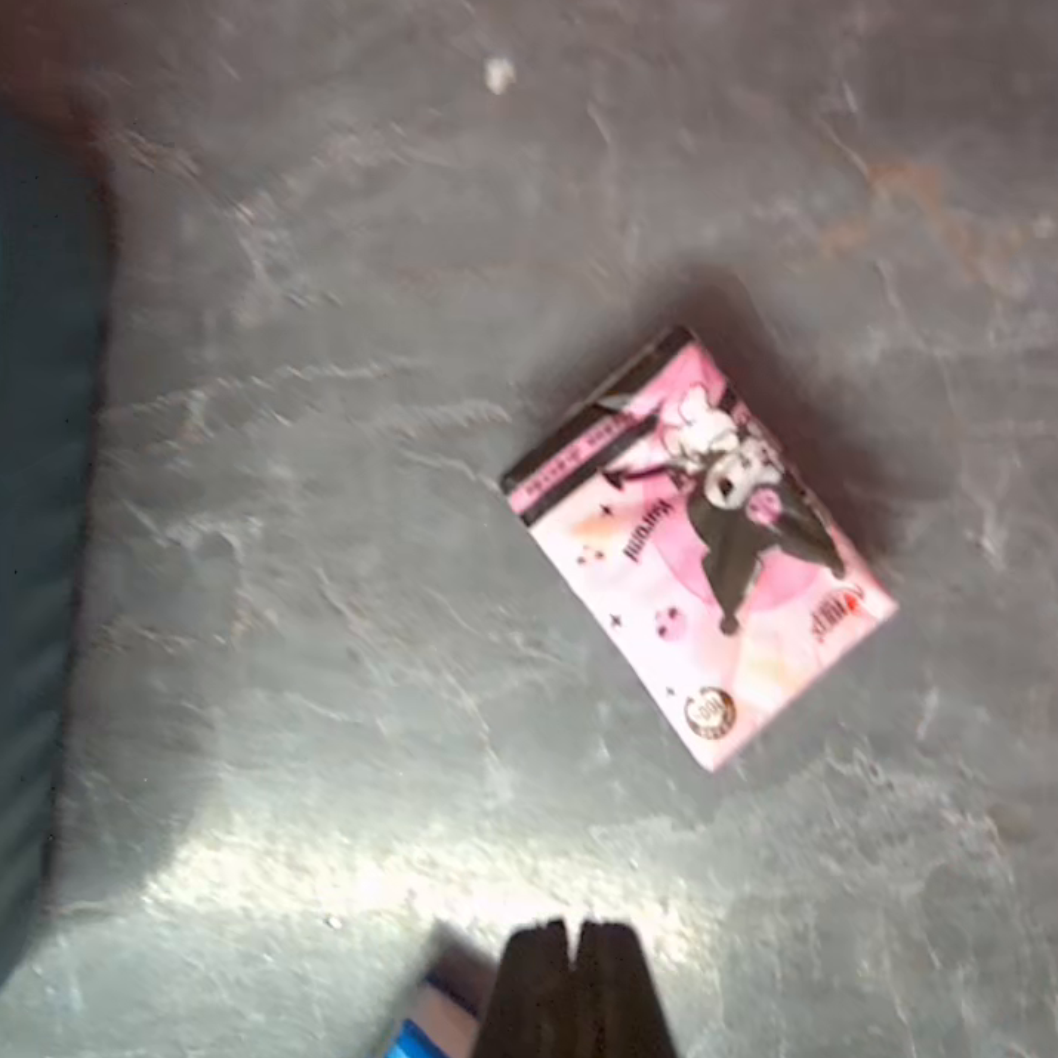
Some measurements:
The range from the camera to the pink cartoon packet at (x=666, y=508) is 21.1 cm.
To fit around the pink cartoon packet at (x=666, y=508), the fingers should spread 5.0 cm.
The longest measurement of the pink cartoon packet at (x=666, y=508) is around 7.3 cm.
